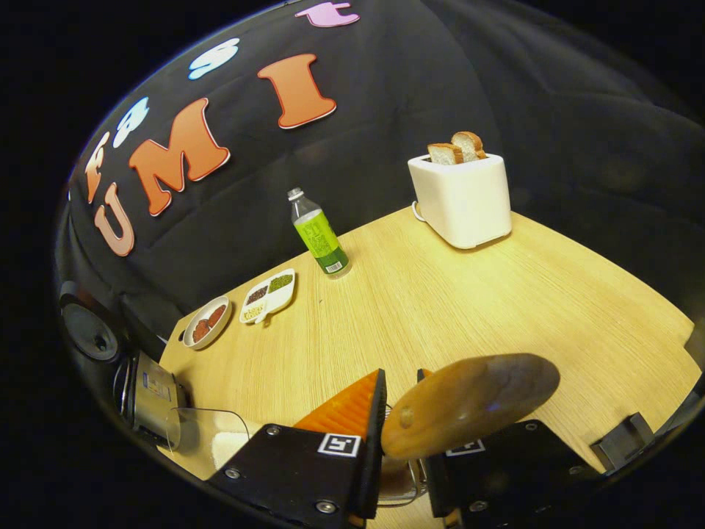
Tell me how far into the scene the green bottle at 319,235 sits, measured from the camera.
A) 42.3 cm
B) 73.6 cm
A)
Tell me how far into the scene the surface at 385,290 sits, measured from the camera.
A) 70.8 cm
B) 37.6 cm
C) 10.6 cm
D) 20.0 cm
B)
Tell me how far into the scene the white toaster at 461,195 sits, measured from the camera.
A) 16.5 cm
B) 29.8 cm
B)
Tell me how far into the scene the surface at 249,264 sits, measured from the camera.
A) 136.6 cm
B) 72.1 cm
B)
